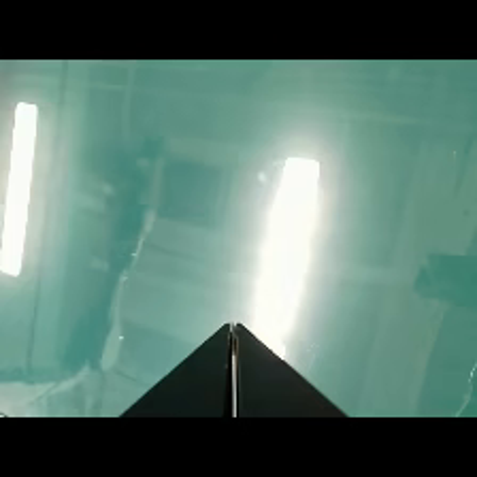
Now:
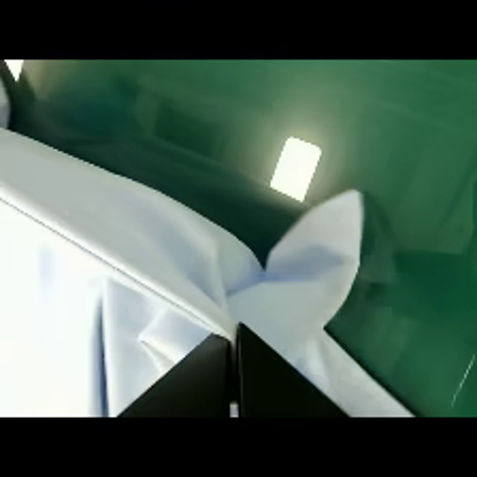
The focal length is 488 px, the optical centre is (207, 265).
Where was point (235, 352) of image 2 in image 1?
on the gripper
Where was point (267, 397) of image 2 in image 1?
on the gripper
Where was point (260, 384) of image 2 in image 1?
on the gripper
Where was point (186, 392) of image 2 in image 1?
on the gripper
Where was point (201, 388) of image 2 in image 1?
on the gripper
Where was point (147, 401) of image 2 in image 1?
on the gripper
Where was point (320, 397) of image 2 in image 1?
on the gripper
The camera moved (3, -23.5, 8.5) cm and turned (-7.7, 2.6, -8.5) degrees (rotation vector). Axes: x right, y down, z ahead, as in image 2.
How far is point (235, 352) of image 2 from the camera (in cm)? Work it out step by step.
Same point in image 1: it moves with the camera, so can't triangulate
Estimated depth ≈ 14.8 cm
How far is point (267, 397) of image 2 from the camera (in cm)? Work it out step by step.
Same point in image 1: it moves with the camera, so can't triangulate
Estimated depth ≈ 11.2 cm
